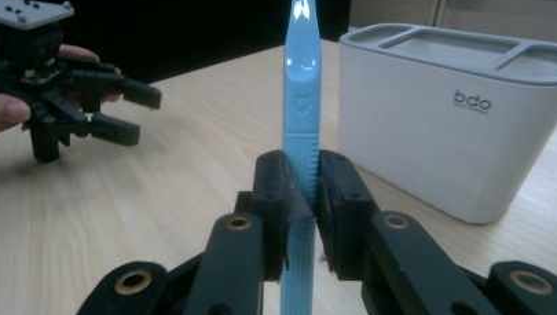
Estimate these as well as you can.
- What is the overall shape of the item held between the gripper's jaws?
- Long and slender.
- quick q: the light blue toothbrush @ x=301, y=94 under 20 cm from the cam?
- yes
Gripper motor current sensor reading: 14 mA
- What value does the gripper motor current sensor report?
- 14 mA.
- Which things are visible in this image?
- A black gripper, a light blue object resembling a toothbrush, a white container, a table, and a hand with a black device are visible.
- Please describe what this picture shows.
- A black gripper holds a light blue object upright over a wooden-looking table, with a white container on the right and a hand holding another black device on the left.
